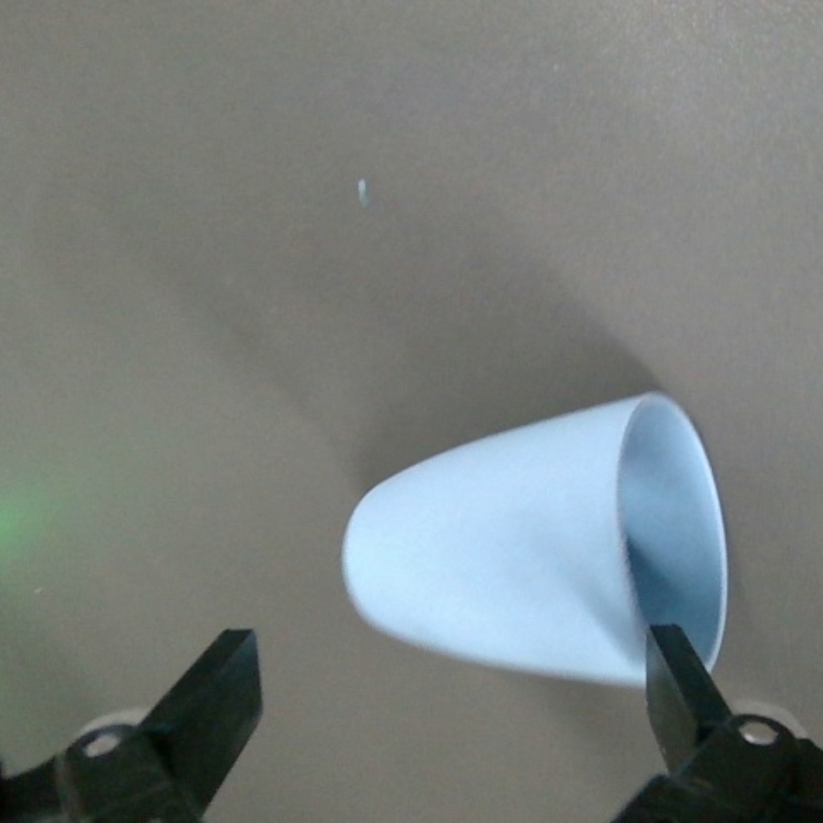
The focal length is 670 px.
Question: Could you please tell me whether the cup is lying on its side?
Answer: Yes, the cup is lying on its side.

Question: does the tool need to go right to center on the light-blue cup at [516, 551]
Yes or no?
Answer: Yes.

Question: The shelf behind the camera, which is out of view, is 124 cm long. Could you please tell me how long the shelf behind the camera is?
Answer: It is 124 cm long.

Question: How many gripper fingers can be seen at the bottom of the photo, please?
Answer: There are two gripper fingers in view.

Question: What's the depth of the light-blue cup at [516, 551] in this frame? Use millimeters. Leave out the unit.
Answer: 171

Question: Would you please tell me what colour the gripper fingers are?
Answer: The gripper fingers are black.

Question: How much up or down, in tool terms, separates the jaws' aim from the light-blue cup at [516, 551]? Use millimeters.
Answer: 27 up

